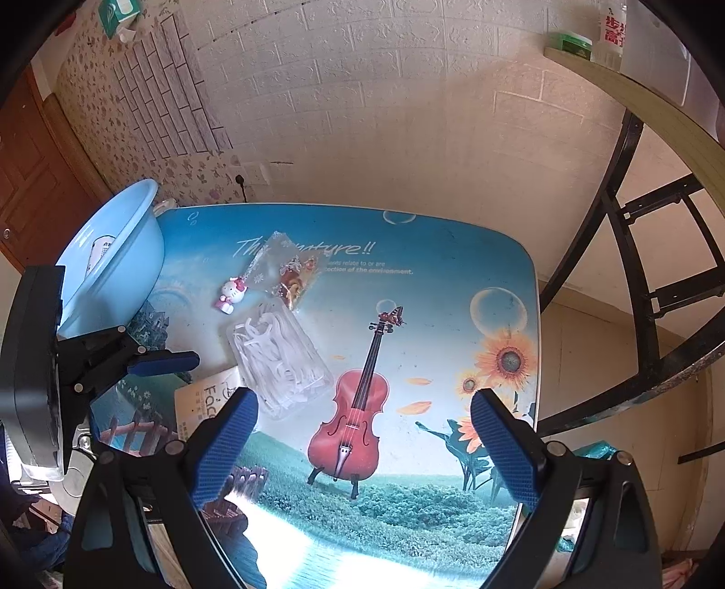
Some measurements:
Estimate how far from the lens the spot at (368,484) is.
Approx. 0.151 m.
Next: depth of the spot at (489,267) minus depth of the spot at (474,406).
Approx. 0.125 m.
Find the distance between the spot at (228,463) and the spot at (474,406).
Approx. 0.098 m.
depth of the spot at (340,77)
Approx. 0.473 m.
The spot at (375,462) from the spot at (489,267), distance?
Approx. 0.187 m.
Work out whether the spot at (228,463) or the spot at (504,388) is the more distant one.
The spot at (504,388).
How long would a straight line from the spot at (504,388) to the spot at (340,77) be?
Approx. 0.687 m.
